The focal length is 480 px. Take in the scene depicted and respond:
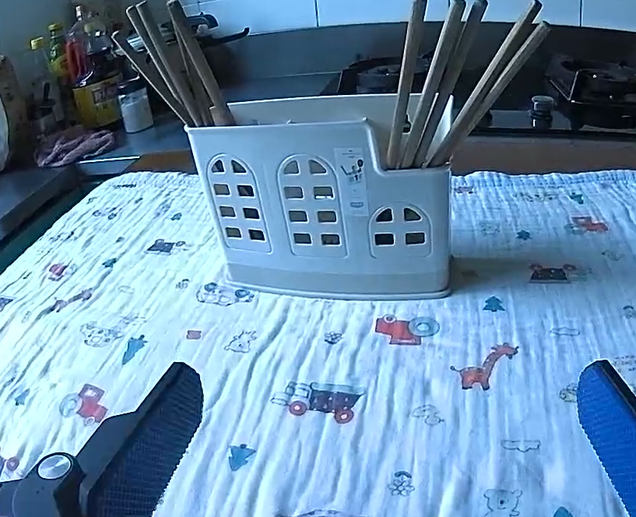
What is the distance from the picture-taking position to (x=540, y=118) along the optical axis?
0.731 meters

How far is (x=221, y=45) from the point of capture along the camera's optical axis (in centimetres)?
118.1

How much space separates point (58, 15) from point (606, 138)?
1.310 metres

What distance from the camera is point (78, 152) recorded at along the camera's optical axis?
0.851 m

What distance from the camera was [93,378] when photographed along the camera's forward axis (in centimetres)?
33.7

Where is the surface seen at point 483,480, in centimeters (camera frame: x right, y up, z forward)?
(8.5, -12.1, 22.7)

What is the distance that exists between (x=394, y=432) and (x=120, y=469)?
216mm

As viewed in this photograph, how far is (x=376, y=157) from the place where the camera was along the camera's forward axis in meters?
0.310

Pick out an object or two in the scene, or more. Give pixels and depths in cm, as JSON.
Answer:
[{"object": "white holder", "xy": [326, 211], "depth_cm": 34.5}]

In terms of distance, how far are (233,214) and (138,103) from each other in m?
0.695

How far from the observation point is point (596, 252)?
379 mm

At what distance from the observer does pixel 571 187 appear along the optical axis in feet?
1.591

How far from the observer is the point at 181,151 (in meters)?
0.757

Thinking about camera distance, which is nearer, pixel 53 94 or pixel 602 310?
pixel 602 310

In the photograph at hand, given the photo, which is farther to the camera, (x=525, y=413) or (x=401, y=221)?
(x=401, y=221)

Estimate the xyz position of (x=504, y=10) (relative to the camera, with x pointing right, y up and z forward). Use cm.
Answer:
(43.4, 60.0, 98.3)

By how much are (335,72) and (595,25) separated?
675 mm

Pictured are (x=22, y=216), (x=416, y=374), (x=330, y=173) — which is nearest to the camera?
(x=416, y=374)
